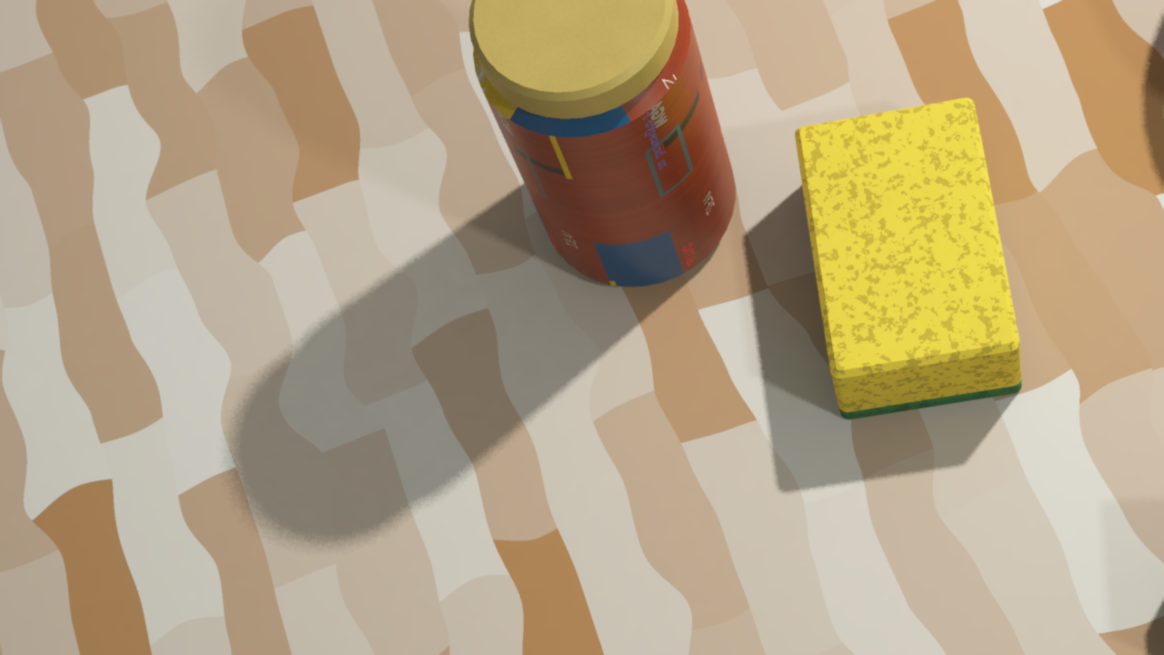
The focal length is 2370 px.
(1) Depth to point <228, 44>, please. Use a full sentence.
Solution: In camera coordinates, point <228, 44> has a depth of 912 mm.
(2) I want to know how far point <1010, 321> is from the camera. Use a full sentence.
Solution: The distance from the camera to point <1010, 321> is 764 mm.
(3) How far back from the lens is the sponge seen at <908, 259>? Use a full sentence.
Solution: The camera is separated from the sponge seen at <908, 259> by 779 mm.
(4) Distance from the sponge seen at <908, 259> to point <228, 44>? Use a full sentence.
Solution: The segment joining point <228, 44> and the sponge seen at <908, 259> has a length of 291 mm.
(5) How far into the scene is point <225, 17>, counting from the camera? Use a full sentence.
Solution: The distance between the lens and point <225, 17> is 918 mm.
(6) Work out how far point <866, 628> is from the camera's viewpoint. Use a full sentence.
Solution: Along the camera's viewing axis, point <866, 628> is 772 mm out.
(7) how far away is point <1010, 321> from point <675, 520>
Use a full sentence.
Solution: In the real scene, point <675, 520> and point <1010, 321> are separated by 131 mm, point to point.
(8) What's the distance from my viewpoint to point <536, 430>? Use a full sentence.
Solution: As far as I can tell, point <536, 430> is 823 mm from the camera.
